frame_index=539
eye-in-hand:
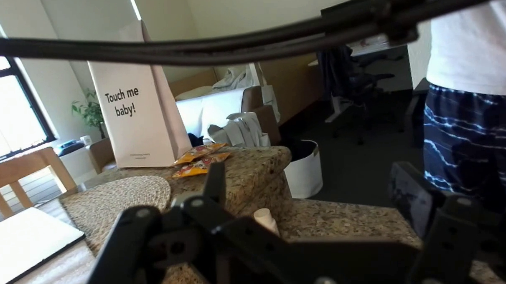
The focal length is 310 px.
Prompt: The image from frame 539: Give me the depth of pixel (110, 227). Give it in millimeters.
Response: Roughly 446 millimeters from the viewpoint.

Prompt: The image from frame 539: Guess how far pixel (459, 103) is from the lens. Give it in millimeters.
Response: Around 820 millimeters.

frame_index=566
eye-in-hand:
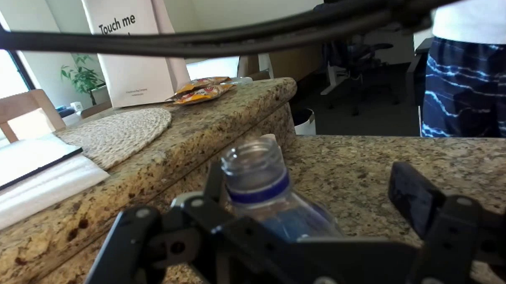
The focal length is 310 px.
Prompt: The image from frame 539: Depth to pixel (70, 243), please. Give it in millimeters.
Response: Close to 408 millimeters.

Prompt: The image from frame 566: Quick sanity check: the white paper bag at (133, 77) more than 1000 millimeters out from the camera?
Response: no

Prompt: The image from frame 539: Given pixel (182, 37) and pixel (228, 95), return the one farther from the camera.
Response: I think pixel (182, 37).

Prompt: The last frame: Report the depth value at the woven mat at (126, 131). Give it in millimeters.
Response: Estimated at 473 millimeters.

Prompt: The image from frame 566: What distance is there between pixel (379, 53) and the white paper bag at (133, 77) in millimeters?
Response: It comes to 3381 millimeters.

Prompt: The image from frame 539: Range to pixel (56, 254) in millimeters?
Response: Roughly 396 millimeters from the viewpoint.

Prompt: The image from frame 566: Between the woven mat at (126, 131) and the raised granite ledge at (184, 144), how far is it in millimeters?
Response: Just about 161 millimeters.

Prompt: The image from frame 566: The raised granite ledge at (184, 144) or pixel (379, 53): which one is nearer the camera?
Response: It looks like the raised granite ledge at (184, 144) is nearer.

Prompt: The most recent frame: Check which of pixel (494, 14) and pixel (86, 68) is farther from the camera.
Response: Pixel (86, 68), it's more distant.

